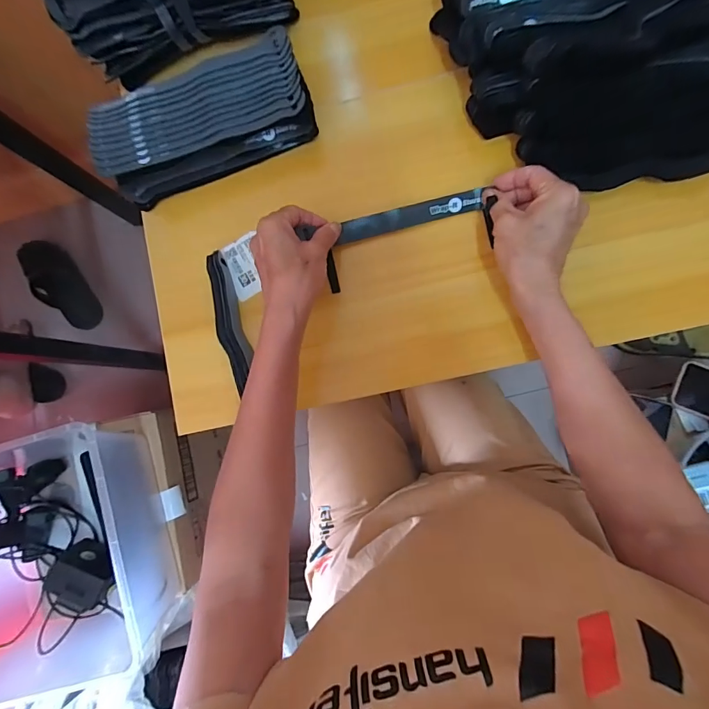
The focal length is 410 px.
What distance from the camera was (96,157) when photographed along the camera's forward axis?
378 mm

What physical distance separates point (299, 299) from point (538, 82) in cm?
27.2

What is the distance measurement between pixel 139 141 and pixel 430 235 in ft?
0.964

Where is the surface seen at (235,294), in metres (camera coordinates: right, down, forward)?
(-0.120, -0.061, 0.414)

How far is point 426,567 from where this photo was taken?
279mm

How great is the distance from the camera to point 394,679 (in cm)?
20.2

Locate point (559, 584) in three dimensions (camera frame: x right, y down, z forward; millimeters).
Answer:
(118, 132, 236)

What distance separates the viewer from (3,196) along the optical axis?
100.2 centimetres

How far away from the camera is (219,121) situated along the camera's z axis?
38.0 cm

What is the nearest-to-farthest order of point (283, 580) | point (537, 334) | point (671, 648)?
point (671, 648)
point (283, 580)
point (537, 334)

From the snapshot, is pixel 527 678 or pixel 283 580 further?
pixel 283 580

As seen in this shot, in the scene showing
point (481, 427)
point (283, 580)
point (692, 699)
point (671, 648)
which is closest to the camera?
point (692, 699)

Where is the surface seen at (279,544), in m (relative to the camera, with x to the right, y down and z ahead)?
(-0.056, 0.142, 0.308)

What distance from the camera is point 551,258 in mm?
330

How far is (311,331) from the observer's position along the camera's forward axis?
490mm

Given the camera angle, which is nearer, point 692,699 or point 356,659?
point 692,699

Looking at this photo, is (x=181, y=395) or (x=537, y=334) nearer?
(x=537, y=334)

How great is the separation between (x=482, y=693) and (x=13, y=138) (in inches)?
35.23

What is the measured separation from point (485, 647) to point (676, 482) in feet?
0.656

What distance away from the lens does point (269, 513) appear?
11.93 inches

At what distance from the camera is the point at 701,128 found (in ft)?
1.127

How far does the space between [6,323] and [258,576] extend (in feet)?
3.654

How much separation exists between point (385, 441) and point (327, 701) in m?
0.312
